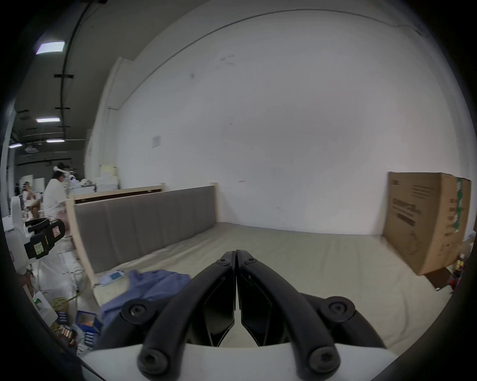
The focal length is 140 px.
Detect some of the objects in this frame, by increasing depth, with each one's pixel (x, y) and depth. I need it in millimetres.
blue cloth: [156, 285]; 428 mm
grey upholstered headboard: [135, 235]; 621 mm

